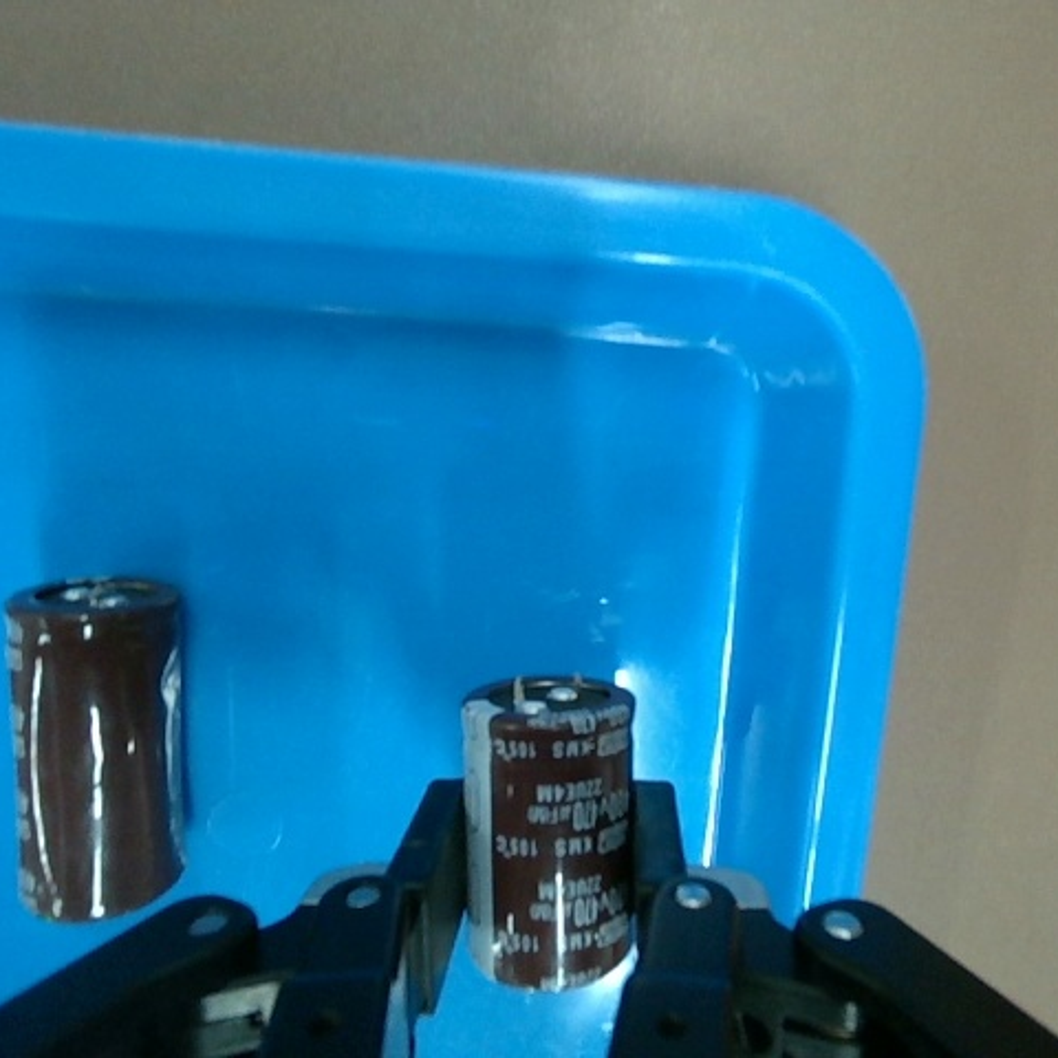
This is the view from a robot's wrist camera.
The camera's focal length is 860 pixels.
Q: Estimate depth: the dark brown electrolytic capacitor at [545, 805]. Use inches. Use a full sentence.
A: Along the camera's viewing axis, the dark brown electrolytic capacitor at [545, 805] is 5.3 inches out.
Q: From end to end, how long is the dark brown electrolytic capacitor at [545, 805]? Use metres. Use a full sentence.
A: Along its longest axis, the dark brown electrolytic capacitor at [545, 805] measures 0.051 metres.
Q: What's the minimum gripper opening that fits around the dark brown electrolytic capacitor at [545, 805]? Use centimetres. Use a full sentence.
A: From the image, the width of the dark brown electrolytic capacitor at [545, 805] is estimated at 2.7 centimetres.
